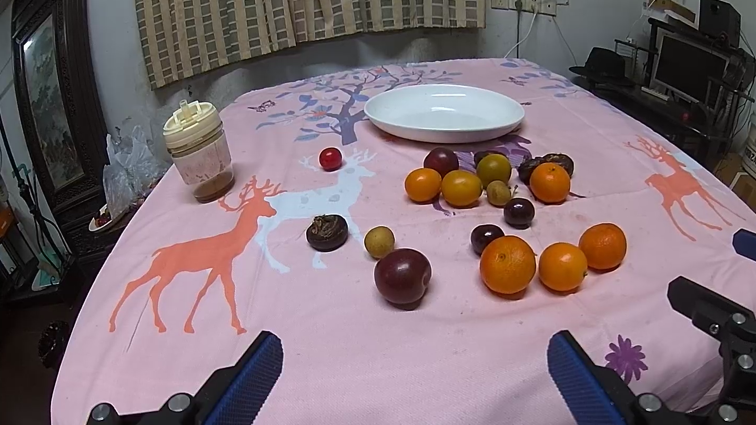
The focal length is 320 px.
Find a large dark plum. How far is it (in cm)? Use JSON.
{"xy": [402, 279], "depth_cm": 22.0}
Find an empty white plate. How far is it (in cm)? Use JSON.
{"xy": [444, 113], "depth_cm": 52.8}
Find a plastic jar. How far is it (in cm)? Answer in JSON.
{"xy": [198, 151], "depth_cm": 32.2}
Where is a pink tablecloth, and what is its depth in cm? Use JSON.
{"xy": [419, 372], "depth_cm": 18.5}
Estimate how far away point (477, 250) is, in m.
0.265
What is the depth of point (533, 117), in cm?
51.6
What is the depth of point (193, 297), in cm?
24.3
